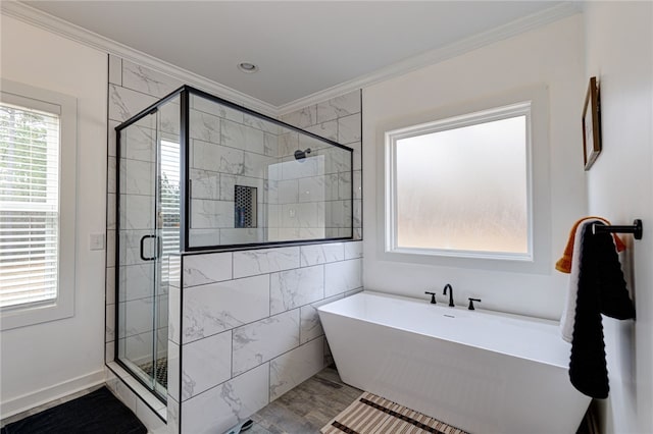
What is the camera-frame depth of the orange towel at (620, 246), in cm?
116.8
